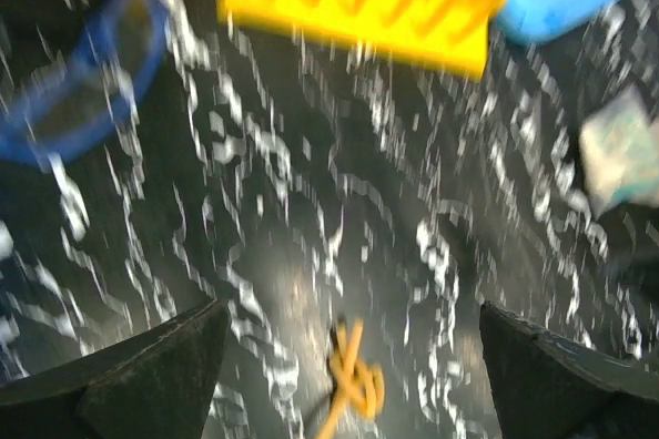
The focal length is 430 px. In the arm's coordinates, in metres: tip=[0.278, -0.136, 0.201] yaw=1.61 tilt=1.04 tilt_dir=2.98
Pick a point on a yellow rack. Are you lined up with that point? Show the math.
Yellow rack: at (429, 22)
Spot straight below the gripper: (271, 310)
Error right in the image ≈ 0.120 m
Error up in the image ≈ 0.244 m
Image right, in the arm's axes = (cos(yaw), sin(yaw)) = (cos(1.61), sin(1.61)) = (-0.039, 0.999)
Image up, in the arm's axes = (-sin(yaw), cos(yaw)) = (-0.999, -0.039)
Move = error right * image right + error up * image up = 0.120 * (-0.039, 0.999) + 0.244 * (-0.999, -0.039) = (-0.248, 0.110) m
Target = tip + move = (0.278, -0.136) + (-0.248, 0.110) = (0.030, -0.026) m
Length of the move = sqrt((-0.248)^2 + 0.110^2) = 0.271 m
Lined up (within 0.02 m)? 0.271 >= 0.02, so no
